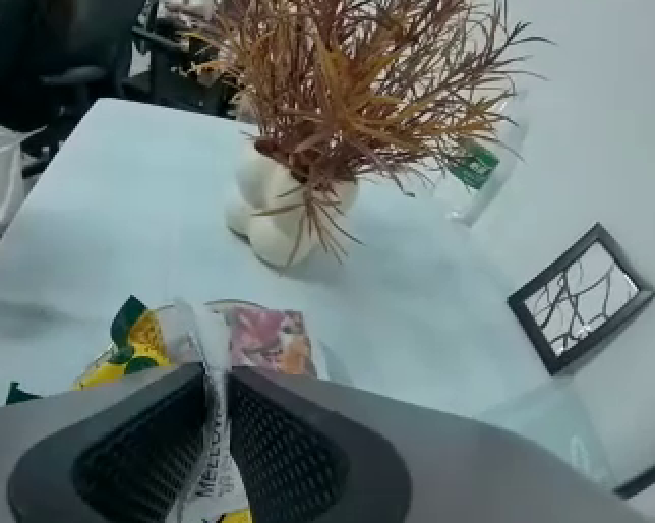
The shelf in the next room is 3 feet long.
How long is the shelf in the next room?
3 feet
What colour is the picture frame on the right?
The picture frame is black.
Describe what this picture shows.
A gripper holds a crinkly package over a pale table, with a bushy brown plant in a rounded vase, a framed picture and an office chair nearby.
So how far away from us is the surface at column 96, row 137 in this picture?
Approximately 25.5 centimetres.
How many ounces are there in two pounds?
There are 32 ounces in two pounds.
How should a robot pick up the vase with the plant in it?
Grip the rounded vase gently but securely around its body, keep it upright and avoid crushing the thin leaves.
